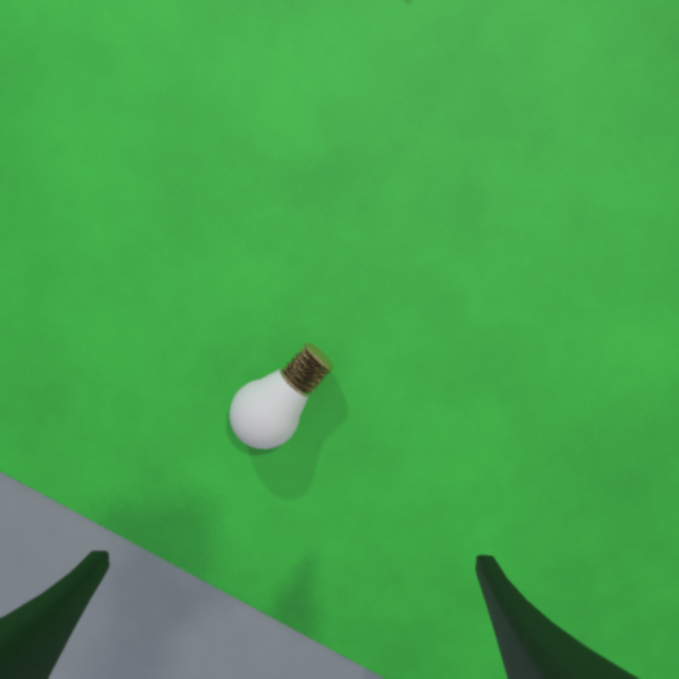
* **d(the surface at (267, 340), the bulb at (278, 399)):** 3.4 centimetres.
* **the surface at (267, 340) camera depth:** 27.8 centimetres.
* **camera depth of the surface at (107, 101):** 26.1 centimetres.
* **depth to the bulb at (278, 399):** 25.6 centimetres.
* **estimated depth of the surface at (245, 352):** 27.9 centimetres.
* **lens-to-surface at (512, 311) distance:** 27.2 centimetres.
